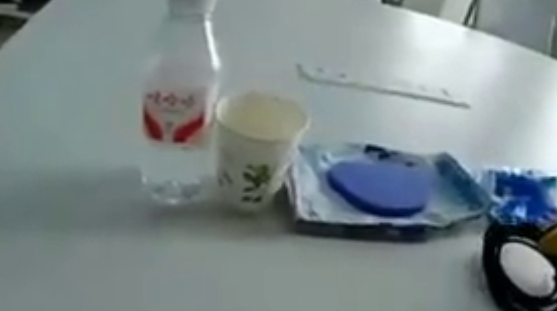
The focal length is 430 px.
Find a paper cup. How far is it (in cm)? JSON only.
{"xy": [264, 147], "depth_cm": 30.1}
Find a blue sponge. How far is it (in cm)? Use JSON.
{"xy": [377, 185], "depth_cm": 39.4}
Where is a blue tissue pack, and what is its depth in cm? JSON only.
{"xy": [519, 197], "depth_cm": 44.8}
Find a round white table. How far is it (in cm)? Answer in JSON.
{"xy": [43, 309], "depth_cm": 22.9}
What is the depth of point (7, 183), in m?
0.298
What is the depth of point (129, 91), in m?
0.449
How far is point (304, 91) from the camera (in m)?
0.543
